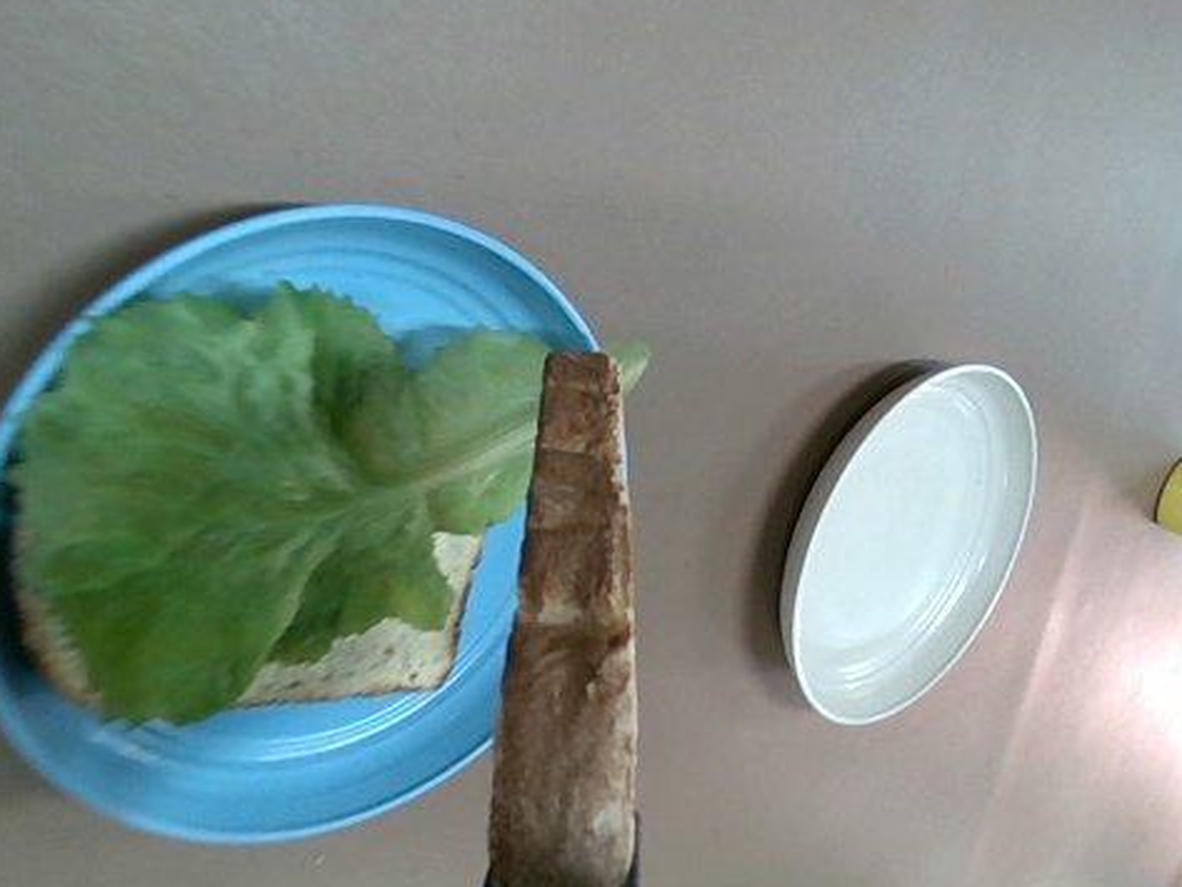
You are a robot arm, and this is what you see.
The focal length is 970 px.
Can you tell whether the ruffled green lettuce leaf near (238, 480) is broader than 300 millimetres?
No

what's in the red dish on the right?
that dish is white, and it's empty.

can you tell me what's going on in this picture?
a slice of bread is held up edge-on near a blue plate with lettuce on bread, with an empty white dish off to the right.

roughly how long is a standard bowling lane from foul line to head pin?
60 feet, about 18.3 m

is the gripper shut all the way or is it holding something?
it's closed around a slice of bread rather than shut all the way.

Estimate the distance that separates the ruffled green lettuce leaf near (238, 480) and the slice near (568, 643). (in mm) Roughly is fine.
About 153 millimetres apart.

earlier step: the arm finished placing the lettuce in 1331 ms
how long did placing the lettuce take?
1331 ms

